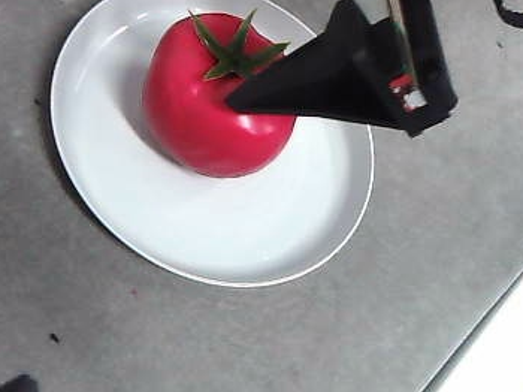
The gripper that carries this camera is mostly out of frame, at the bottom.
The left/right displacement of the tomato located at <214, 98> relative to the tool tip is 3.9 cm left.
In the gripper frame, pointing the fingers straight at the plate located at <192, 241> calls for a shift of 5.4 cm left and 6.3 cm down.
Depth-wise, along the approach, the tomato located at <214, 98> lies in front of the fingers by 22.4 cm.
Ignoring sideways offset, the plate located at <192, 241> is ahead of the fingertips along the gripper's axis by 23.0 cm.
